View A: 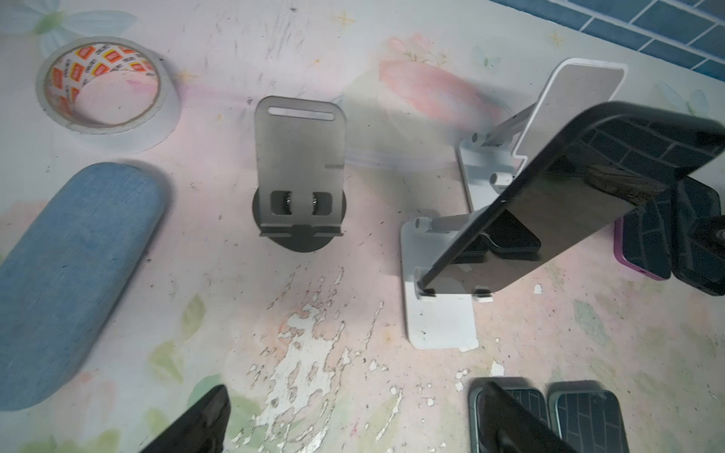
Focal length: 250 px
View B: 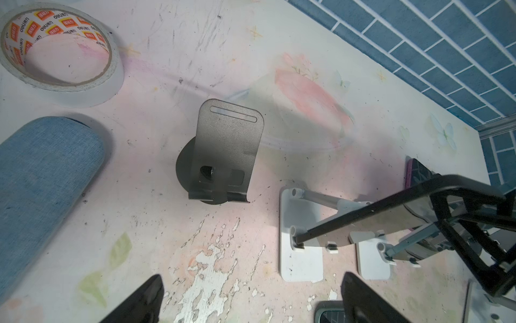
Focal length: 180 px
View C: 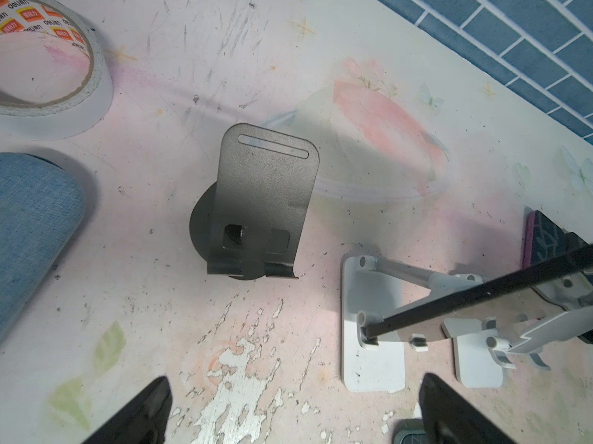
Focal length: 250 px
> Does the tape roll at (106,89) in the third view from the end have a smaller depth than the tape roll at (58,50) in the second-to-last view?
No
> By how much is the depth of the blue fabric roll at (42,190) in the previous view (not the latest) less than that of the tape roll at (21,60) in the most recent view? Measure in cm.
4.2
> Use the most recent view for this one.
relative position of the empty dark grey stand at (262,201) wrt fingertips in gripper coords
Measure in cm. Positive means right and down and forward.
(-1.7, -3.8, 8.7)
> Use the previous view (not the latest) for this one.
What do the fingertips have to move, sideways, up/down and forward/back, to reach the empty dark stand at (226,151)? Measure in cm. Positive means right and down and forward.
(-2.1, -3.2, 9.7)
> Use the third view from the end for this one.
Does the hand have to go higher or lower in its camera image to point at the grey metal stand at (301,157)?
up
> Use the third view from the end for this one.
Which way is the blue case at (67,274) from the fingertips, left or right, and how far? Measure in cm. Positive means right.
-18.6
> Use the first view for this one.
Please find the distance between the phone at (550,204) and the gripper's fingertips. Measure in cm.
12.0
